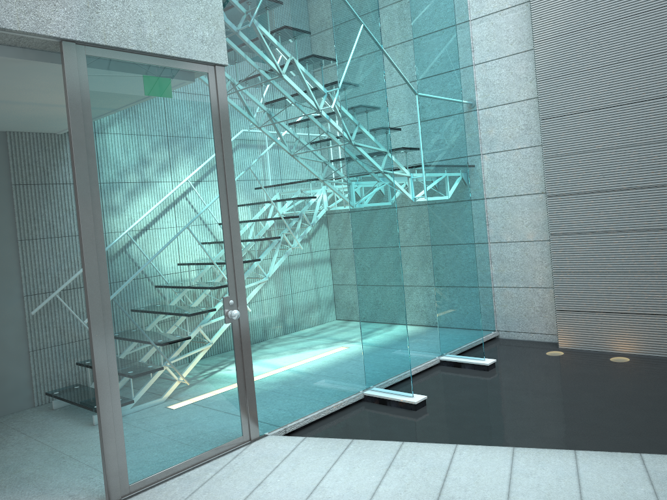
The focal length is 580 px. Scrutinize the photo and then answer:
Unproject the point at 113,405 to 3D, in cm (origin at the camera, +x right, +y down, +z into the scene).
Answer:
(-99, 78, 258)

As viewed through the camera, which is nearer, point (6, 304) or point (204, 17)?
point (204, 17)

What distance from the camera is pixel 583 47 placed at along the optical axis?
4395 millimetres

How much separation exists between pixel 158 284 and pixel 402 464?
1430 millimetres

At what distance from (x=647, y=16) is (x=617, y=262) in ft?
5.84

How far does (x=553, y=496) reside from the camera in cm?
227

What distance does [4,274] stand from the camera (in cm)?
409

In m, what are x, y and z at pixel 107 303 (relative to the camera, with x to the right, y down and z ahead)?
(-1.01, 0.33, 2.59)

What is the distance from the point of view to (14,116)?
12.2 ft

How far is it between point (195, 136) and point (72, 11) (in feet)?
2.58

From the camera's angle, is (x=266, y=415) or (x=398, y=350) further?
(x=398, y=350)

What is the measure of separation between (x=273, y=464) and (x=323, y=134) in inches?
77.8

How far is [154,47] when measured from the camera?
9.19 ft

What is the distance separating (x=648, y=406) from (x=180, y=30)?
328cm

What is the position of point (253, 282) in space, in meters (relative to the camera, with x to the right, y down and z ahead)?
(-0.45, 0.29, 3.21)

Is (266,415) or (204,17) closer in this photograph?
(204,17)

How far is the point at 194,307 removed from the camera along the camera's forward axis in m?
2.92

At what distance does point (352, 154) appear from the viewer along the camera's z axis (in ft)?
12.4

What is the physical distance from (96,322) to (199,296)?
0.55 m

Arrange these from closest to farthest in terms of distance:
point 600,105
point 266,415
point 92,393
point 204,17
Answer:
point 204,17
point 266,415
point 92,393
point 600,105

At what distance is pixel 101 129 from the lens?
103 inches

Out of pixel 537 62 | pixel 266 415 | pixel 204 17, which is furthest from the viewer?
pixel 537 62

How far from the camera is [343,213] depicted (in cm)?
380
